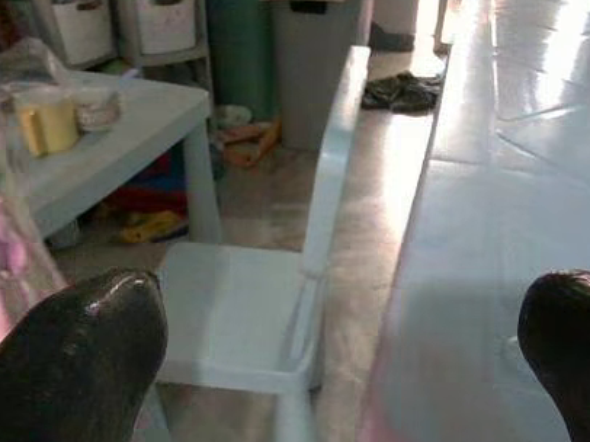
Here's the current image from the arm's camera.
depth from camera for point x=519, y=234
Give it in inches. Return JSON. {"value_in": 8.0}
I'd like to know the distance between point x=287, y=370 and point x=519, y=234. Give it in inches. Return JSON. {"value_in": 23.6}
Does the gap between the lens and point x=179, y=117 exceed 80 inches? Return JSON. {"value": false}
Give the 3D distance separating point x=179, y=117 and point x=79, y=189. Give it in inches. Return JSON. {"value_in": 10.4}
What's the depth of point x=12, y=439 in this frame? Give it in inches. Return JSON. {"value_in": 2.3}
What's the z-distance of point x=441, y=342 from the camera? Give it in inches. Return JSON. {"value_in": 6.1}
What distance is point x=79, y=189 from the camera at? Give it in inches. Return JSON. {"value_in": 33.3}
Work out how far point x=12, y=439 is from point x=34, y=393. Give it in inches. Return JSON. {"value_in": 0.2}
